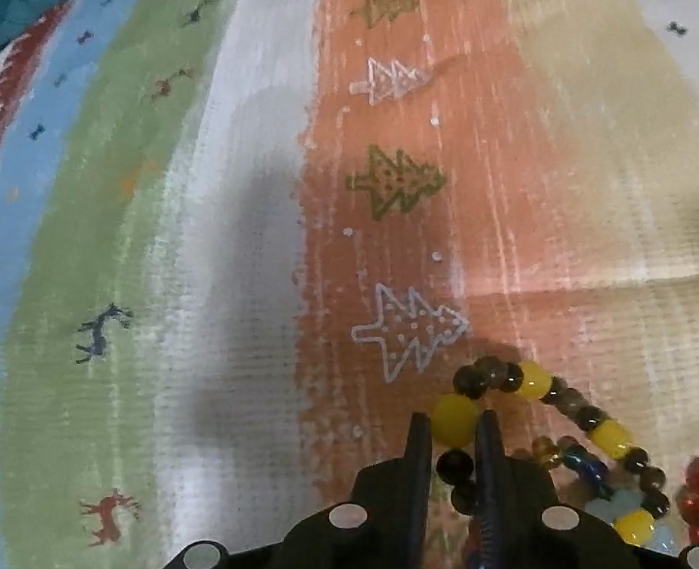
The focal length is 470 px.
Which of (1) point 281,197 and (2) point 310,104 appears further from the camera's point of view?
(2) point 310,104

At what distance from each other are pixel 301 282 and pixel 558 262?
102 millimetres

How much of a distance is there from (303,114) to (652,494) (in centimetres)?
22.5

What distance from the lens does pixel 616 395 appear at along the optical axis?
147mm

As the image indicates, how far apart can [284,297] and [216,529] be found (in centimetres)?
9.3

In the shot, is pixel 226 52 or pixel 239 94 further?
pixel 226 52

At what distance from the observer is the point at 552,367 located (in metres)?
0.157

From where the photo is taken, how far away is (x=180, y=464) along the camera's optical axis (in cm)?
16.6

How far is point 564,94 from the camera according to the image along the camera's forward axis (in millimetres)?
207

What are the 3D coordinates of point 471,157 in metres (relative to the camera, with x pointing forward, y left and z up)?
(0.200, -0.052, 0.057)

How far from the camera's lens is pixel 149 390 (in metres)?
0.181

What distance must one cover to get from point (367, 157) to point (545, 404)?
13.0 centimetres

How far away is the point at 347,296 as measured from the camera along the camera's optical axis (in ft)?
0.595

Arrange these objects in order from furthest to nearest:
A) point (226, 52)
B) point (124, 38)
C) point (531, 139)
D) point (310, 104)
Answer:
point (124, 38) → point (226, 52) → point (310, 104) → point (531, 139)

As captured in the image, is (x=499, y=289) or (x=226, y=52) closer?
(x=499, y=289)

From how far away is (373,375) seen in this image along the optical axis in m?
0.167

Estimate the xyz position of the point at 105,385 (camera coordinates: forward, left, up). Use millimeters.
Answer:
(187, 111, -42)

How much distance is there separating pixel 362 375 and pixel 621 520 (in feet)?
0.338

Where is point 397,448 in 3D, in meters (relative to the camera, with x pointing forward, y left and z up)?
(0.155, -0.015, -0.056)

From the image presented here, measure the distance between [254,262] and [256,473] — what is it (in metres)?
0.084

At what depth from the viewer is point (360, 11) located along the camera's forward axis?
10.15 inches

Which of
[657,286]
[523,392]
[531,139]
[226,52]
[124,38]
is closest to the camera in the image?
[523,392]

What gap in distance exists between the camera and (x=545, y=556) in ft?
0.202
